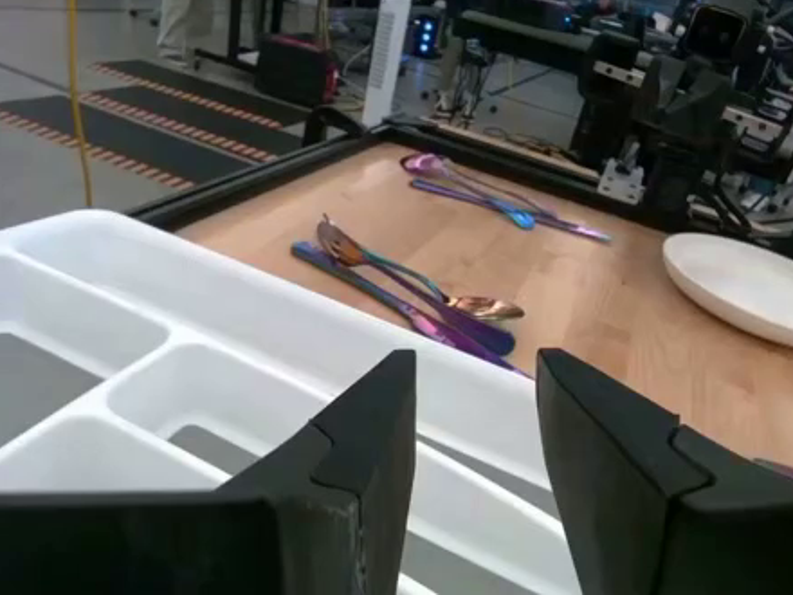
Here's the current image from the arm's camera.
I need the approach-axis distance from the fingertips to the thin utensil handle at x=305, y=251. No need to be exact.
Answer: 0.33 m
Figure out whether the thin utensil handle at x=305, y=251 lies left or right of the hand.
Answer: Left
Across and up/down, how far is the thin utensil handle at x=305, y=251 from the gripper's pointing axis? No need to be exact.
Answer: Left by 0.11 m, then down by 0.08 m
